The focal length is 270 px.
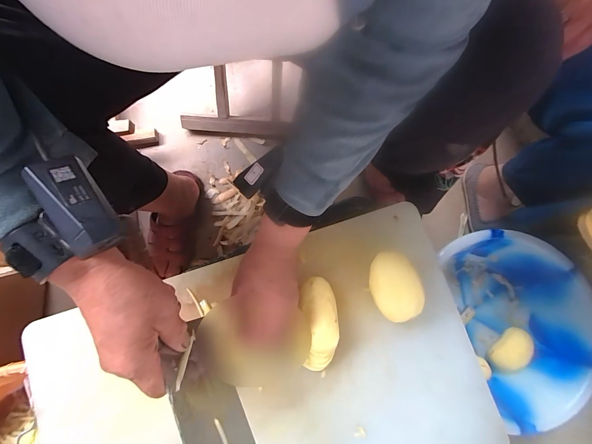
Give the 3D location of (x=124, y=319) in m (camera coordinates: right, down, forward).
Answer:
(-0.133, 0.076, 0.211)

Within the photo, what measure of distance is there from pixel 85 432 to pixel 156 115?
0.624 meters

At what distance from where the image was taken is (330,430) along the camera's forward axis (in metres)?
0.359

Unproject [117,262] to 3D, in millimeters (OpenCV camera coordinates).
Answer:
(-143, 32, 217)

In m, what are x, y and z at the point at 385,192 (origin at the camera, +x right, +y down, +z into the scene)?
(0.209, -0.069, 0.638)

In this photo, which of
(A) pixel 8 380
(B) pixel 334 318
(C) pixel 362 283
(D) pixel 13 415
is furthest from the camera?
(D) pixel 13 415

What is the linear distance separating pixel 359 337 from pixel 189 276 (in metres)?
0.249

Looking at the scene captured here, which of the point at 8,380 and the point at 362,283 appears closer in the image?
the point at 362,283

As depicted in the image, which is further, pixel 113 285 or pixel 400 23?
pixel 113 285

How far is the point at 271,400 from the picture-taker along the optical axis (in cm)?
35.7

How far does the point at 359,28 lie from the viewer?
0.196 meters

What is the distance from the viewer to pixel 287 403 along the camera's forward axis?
0.361 metres

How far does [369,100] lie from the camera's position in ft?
0.737

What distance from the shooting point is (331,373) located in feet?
1.222

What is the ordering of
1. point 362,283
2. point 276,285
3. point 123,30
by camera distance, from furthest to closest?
point 362,283 → point 276,285 → point 123,30

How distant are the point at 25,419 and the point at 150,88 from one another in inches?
24.34

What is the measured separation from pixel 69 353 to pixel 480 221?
2.645 ft

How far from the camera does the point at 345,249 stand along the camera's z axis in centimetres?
40.0

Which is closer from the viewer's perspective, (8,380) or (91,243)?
(91,243)

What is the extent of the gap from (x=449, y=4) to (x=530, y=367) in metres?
0.734

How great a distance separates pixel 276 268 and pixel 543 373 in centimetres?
64.2

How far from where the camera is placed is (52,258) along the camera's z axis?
19.3 centimetres

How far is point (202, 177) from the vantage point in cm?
67.1
